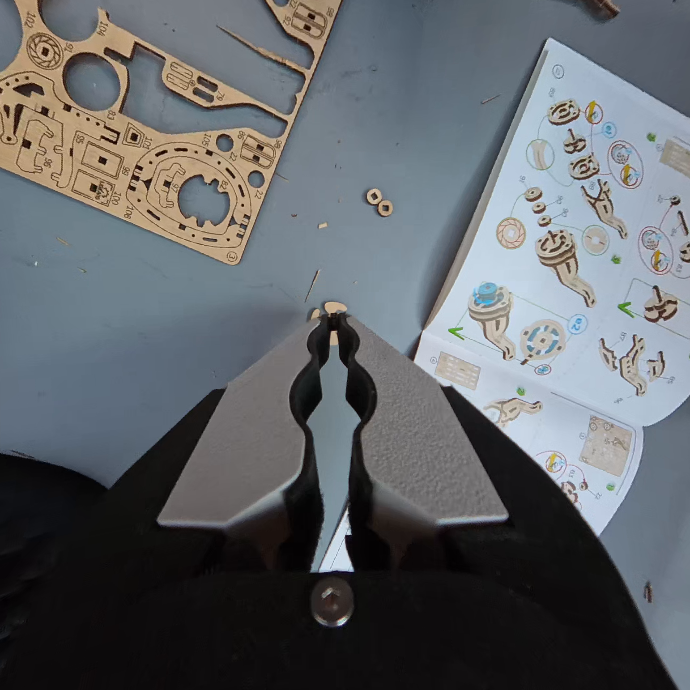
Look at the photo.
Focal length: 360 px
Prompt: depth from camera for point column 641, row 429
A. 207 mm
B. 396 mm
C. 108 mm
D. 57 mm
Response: A

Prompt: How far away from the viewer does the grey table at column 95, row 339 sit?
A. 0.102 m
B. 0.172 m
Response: B

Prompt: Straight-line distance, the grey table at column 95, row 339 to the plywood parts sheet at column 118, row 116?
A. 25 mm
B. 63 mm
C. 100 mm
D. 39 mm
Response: C

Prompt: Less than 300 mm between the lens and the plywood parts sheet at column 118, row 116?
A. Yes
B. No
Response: A

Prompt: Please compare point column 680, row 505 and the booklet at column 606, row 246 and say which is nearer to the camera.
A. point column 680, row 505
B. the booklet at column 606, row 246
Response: B

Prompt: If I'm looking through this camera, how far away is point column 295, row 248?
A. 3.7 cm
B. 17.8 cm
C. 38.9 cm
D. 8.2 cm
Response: B

